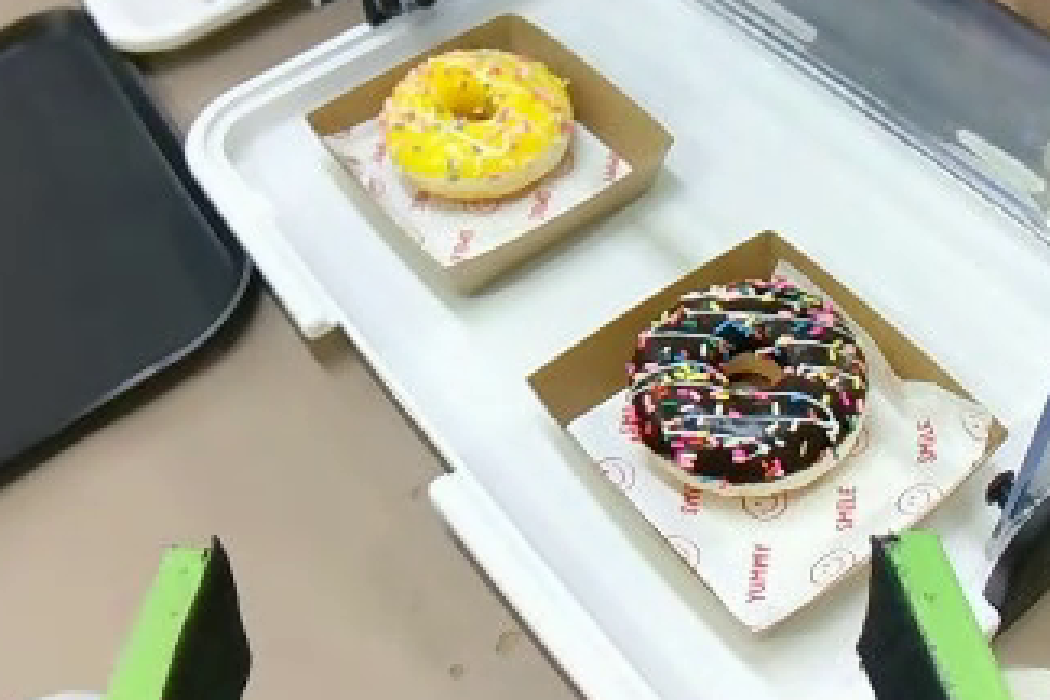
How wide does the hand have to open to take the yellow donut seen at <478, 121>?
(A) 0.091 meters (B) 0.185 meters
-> (A) 0.091 meters
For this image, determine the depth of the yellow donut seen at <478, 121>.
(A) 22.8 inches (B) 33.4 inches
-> (A) 22.8 inches
